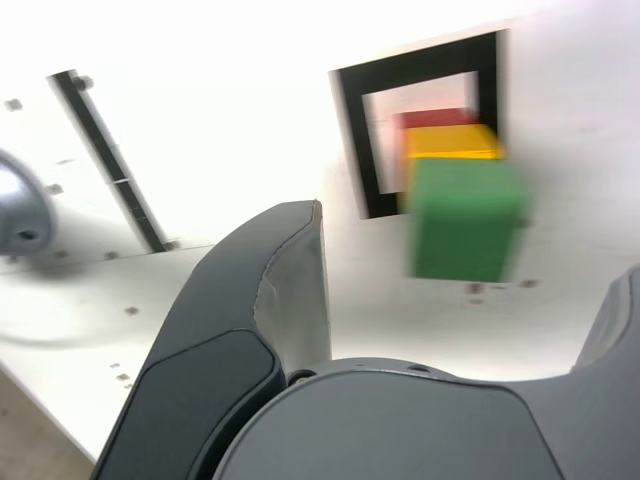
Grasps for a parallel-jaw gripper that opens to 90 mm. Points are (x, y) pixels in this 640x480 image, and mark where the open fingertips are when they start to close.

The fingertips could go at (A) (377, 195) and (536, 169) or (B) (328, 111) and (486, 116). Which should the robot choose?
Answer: A

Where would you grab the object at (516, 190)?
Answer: [[383, 202], [526, 207]]

